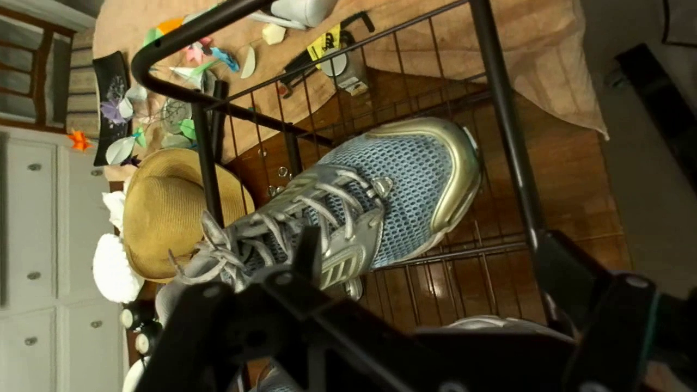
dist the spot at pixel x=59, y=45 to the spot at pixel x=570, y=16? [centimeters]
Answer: about 179 cm
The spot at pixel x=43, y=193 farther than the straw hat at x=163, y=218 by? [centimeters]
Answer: about 88 cm
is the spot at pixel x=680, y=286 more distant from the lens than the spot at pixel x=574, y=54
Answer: yes
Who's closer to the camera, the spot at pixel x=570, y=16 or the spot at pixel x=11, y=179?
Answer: the spot at pixel x=570, y=16
